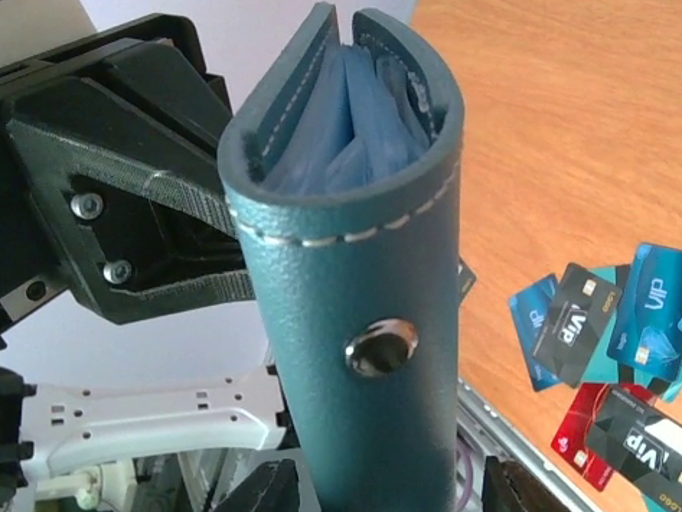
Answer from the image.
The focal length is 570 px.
Does the glossy blue VIP card at <668, 277> stretch wider than 90mm?
[1] No
[2] Yes

1

Of the two, the metal snap at <379, 349> and the glossy blue VIP card at <668, 277>, which is closest to the camera?
[1] the metal snap
[2] the glossy blue VIP card

1

How long is the glossy blue VIP card at <668, 277> at its longest point?
[1] 47mm
[2] 149mm
[3] 84mm
[4] 26mm

3

Tell me how far into the scene the card holder at <353, 241> sits, measured from the camera.
[1] 45mm
[2] 90mm
[3] 179mm
[4] 23mm

1

